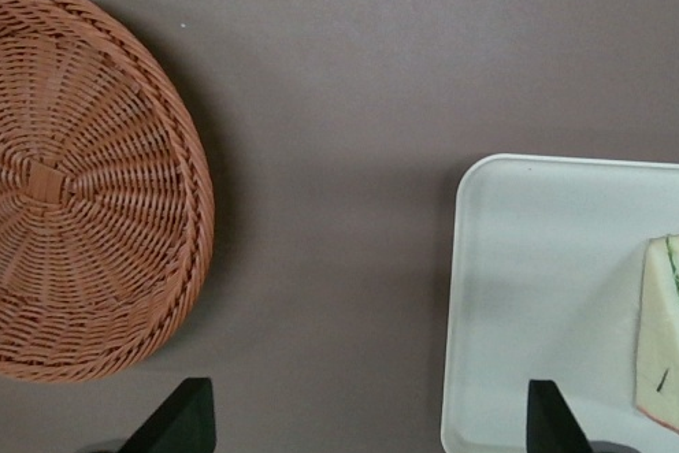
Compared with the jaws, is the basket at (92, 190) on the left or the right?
left
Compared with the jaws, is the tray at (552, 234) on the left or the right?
right
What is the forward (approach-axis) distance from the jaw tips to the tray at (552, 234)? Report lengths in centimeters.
approx. 24 cm
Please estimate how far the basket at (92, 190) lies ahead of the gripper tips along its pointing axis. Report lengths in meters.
approx. 0.25 m
